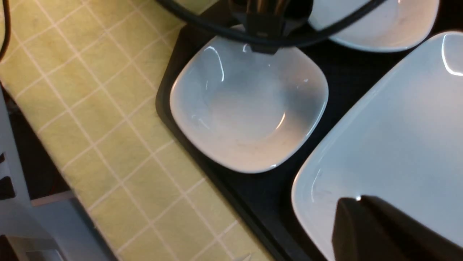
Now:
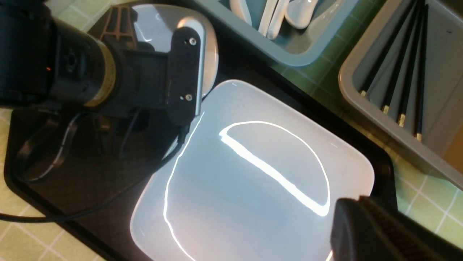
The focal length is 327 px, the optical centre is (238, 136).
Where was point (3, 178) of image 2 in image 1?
[152, 104]
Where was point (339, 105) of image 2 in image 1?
out of view
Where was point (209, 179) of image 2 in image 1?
[399, 160]
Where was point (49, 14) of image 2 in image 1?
moved
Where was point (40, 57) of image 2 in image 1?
moved
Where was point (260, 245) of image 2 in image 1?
out of view
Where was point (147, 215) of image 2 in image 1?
[311, 184]
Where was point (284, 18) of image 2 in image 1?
out of view
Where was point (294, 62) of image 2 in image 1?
out of view
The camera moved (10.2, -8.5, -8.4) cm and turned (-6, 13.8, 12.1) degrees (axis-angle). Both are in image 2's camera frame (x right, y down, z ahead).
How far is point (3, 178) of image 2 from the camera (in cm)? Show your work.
Match in image 1: (152, 104)
Lens distortion: small
Without the rotation = (152, 104) rotated by (6, -13.8, -12.1) degrees = (49, 94)
Disparity in y = 94 - 178 = -84 px
Pixels from centre = 94 - 136 = -42 px
Depth = (focal length * move down - pixels from centre * move ahead) / disparity = (327 * (-8.5) - (-42) * (-8.4)) / (-84) = (-2779.5 - 352.8) / (-84) = -3132.3 / (-84) = 37.3 cm
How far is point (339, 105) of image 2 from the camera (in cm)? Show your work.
Match in image 1: out of view, so can't triangulate
Depth ~ 43.8 cm
